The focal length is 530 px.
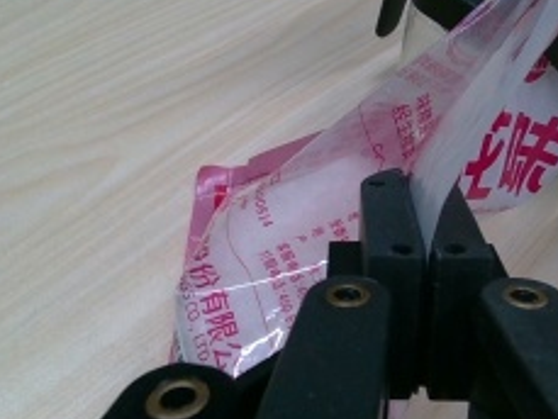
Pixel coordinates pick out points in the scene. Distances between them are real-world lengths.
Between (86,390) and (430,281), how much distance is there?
0.143 metres

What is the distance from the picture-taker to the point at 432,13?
0.196 metres

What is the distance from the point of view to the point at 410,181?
0.107 m

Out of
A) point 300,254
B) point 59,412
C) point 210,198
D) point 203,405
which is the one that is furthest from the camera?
point 210,198

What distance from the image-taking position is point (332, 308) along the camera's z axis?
71 millimetres

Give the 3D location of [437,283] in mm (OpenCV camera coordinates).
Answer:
(24, 11, 78)

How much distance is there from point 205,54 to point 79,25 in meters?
0.073

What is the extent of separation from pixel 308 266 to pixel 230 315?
0.86 inches

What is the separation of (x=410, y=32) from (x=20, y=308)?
18.3 centimetres

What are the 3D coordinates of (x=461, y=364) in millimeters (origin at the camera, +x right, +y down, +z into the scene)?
(28, 24, 78)

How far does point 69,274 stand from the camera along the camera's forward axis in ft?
0.699

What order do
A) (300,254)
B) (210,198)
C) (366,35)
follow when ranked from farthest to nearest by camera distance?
(366,35), (210,198), (300,254)

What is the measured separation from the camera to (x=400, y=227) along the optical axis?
0.089 meters

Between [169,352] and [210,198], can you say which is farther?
[210,198]

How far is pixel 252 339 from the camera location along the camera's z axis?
126 mm

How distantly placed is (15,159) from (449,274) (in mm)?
222

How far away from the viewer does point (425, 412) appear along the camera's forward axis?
175 mm

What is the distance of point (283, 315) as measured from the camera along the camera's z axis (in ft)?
0.418

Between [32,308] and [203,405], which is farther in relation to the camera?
[32,308]

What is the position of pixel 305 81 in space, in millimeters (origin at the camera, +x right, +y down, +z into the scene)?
(15, -67, 282)

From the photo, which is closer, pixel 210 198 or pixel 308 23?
pixel 210 198

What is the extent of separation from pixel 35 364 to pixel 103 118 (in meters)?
0.119

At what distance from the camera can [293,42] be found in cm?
30.2
